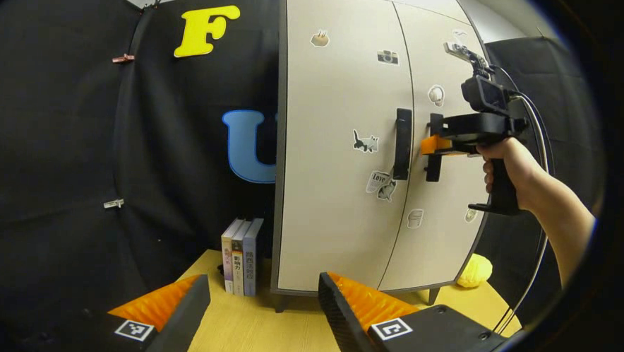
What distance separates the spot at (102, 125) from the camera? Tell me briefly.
Seen from the camera, the spot at (102, 125) lies at a depth of 22.1 in.
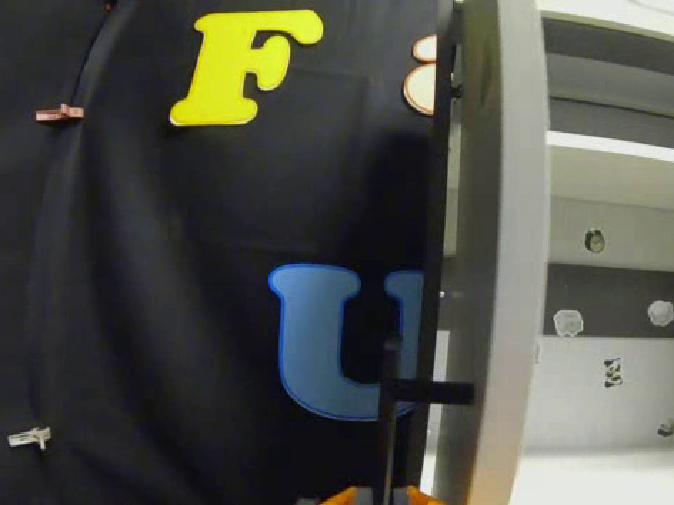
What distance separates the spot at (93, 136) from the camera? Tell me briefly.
Seen from the camera, the spot at (93, 136) lies at a depth of 31.8 in.
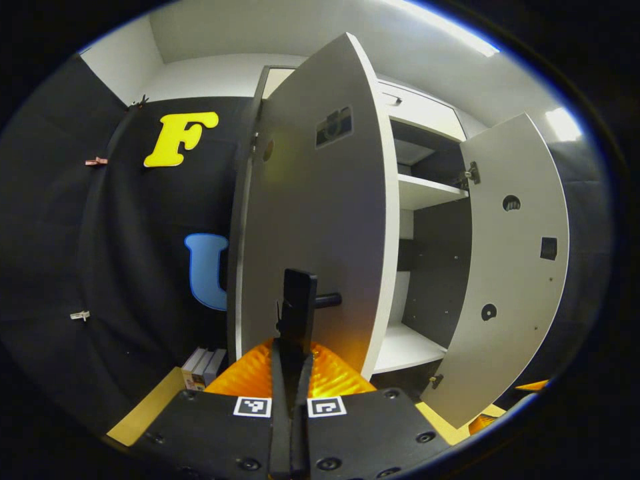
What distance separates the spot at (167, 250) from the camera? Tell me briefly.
Seen from the camera, the spot at (167, 250) lies at a depth of 24.2 in.
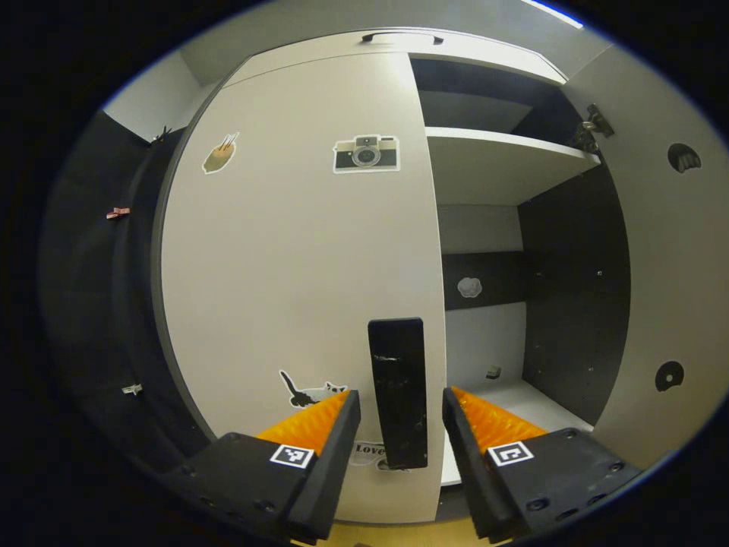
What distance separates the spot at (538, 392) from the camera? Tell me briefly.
Seen from the camera, the spot at (538, 392) lies at a depth of 13.8 in.
